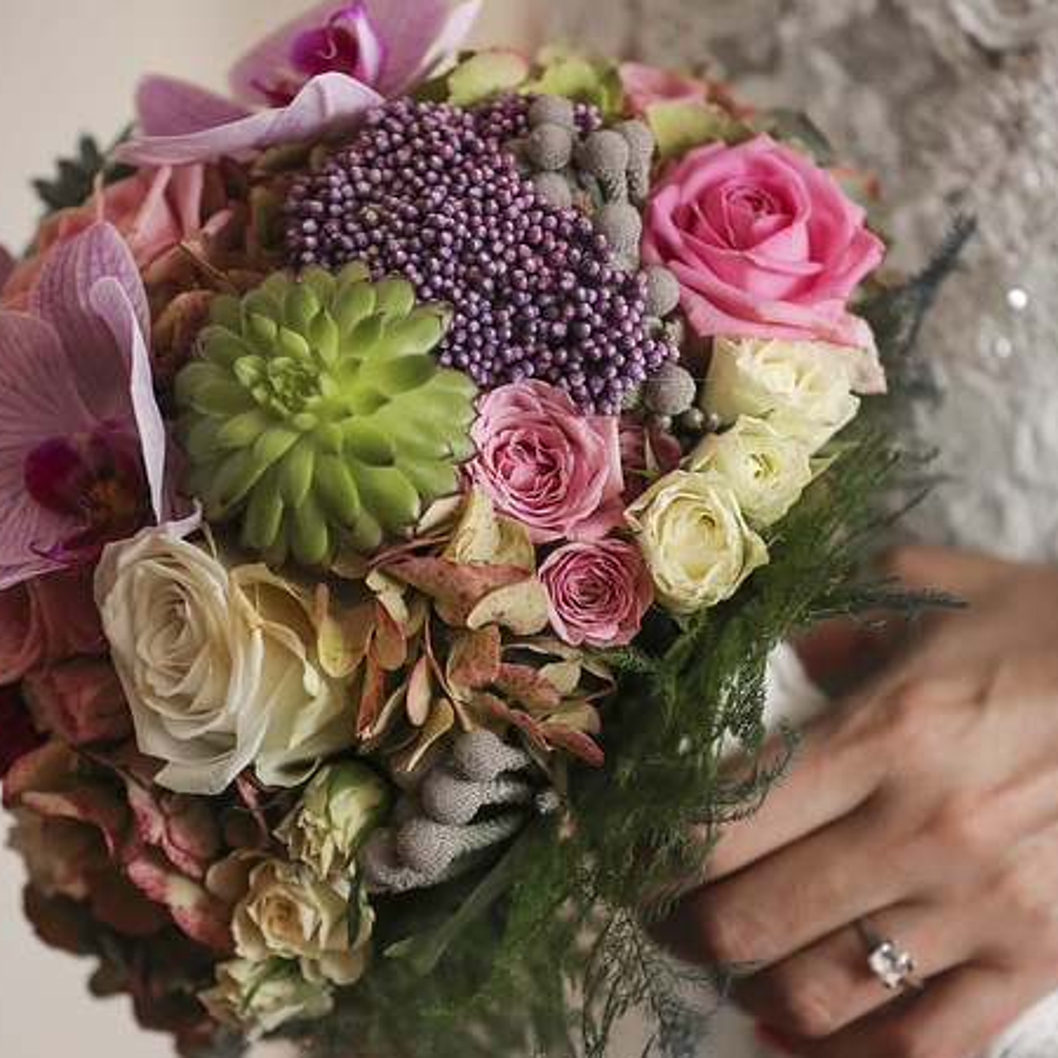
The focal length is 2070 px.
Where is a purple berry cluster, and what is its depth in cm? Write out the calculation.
Pixel: (483, 250)
Edges: (342, 146), (647, 372)
Span in pixels = √((647 - 342)² + (372 - 146)²) = 380 px
Physical span ≈ 8.9 cm
Depth = focal length × physical span / span in pixels = 2070 × 8.9 / 380 = 48.5 cm
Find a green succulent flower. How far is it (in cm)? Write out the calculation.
Pixel: (323, 414)
Edges: (215, 523), (429, 306)
Span in pixels = √((429 - 215)² + (523 - 306)²) = 305 px
Physical span ≈ 6.8 cm
Depth = focal length × physical span / span in pixels = 2070 × 6.8 / 305 = 46.2 cm
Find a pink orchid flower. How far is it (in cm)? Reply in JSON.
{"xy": [36, 424], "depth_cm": 49.4}
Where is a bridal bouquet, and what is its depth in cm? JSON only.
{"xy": [393, 544], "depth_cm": 47.6}
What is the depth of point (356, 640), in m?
0.47
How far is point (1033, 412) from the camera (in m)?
0.64
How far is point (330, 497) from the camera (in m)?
0.46
